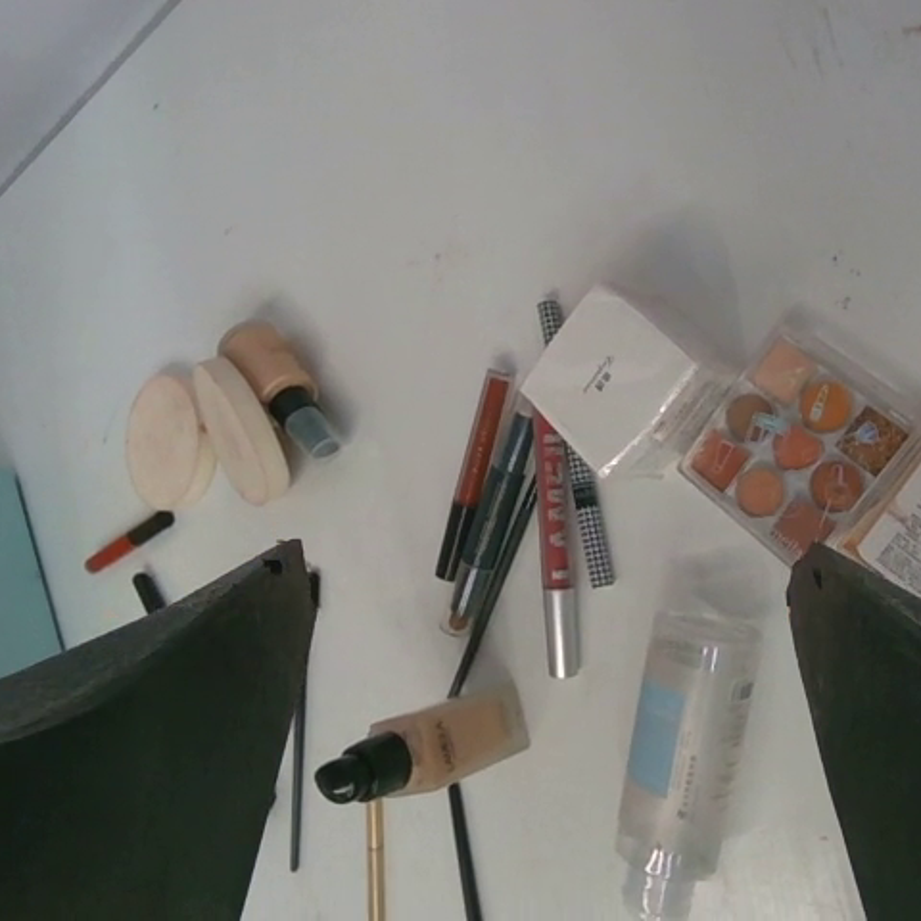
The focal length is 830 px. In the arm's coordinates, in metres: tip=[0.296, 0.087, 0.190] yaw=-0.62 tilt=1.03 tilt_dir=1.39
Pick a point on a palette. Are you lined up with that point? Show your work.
Palette: pixel (808, 436)
Going straight down, the gripper lands at: (837, 505)
Offset right in the picture: about -0.010 m
Offset up in the picture: about 0.025 m
Picture right, in the arm's axes = (cos(yaw), sin(yaw)) = (cos(-0.62), sin(-0.62)) = (0.814, -0.581)
Picture up, in the arm's axes = (-sin(yaw), cos(yaw)) = (0.581, 0.814)
Move = offset right * picture right + offset up * picture up = -0.010 * (0.814, -0.581) + 0.025 * (0.581, 0.814) = (0.006, 0.026) m
New position = tip + move = (0.296, 0.087) + (0.006, 0.026) = (0.302, 0.113) m
Distance to move = sqrt(0.006^2 + 0.026^2) = 0.027 m
Lined up (within 0.02 m)? 0.027 >= 0.02, so no
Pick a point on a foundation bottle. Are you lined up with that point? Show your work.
Foundation bottle: pixel (430, 747)
Going straight down, the gripper lands at: (837, 505)
Offset right in the picture: about -0.147 m
Offset up in the picture: about -0.101 m
Picture right, in the arm's axes = (cos(yaw), sin(yaw)) = (cos(-0.62), sin(-0.62)) = (0.814, -0.581)
Picture up, in the arm's axes = (-sin(yaw), cos(yaw)) = (0.581, 0.814)
Move = offset right * picture right + offset up * picture up = -0.147 * (0.814, -0.581) + (-0.101) * (0.581, 0.814) = (-0.178, 0.003) m
New position = tip + move = (0.296, 0.087) + (-0.178, 0.003) = (0.118, 0.090) m
Distance to move = sqrt((-0.178)^2 + 0.003^2) = 0.178 m
Lined up (within 0.02 m)? 0.178 >= 0.02, so no
